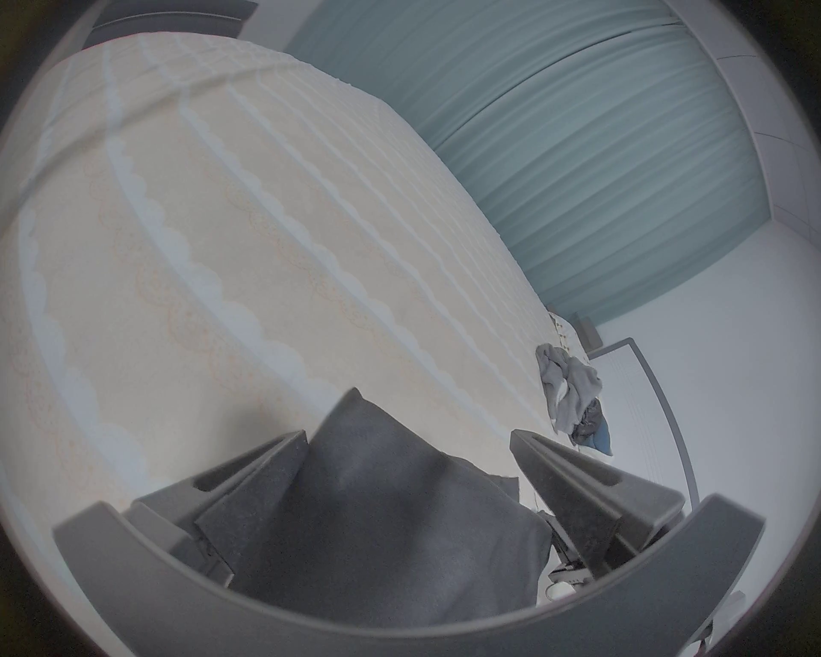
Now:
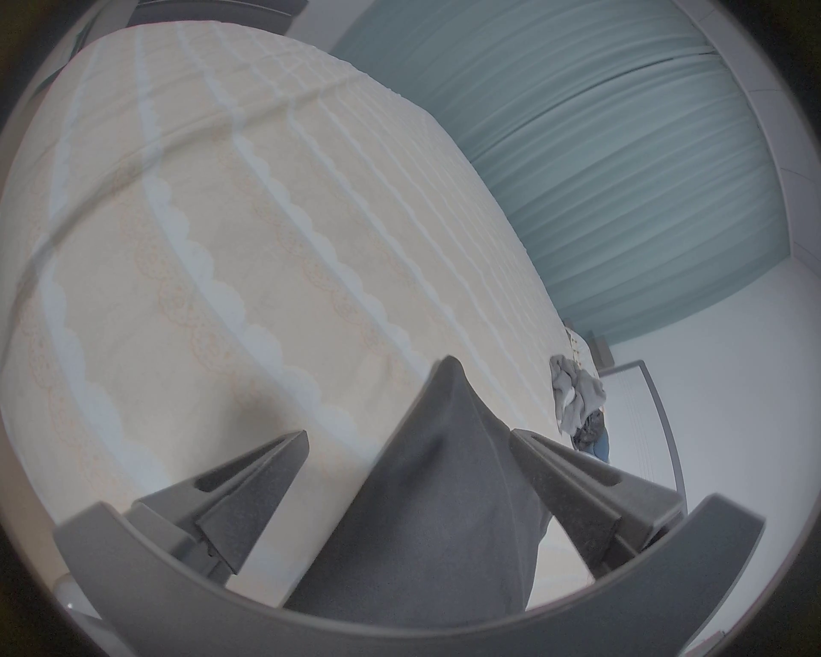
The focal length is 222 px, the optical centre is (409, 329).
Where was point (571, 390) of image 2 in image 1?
[563, 383]
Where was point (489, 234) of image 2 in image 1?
[453, 215]
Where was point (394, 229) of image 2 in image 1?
[294, 205]
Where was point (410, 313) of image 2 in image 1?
[304, 320]
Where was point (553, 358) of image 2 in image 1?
[539, 349]
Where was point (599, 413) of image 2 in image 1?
[596, 402]
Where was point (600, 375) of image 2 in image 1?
[590, 358]
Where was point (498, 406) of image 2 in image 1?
[469, 429]
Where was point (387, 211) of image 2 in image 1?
[288, 185]
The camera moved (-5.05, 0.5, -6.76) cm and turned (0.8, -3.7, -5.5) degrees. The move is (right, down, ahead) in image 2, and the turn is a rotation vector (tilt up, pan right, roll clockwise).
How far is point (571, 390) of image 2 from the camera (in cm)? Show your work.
Same point in image 1: (563, 383)
Lens distortion: too large to triangulate
Estimated depth: about 46.8 cm
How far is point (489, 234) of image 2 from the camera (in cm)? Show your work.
Same point in image 1: (453, 215)
Lens distortion: too large to triangulate
Estimated depth: about 50.9 cm
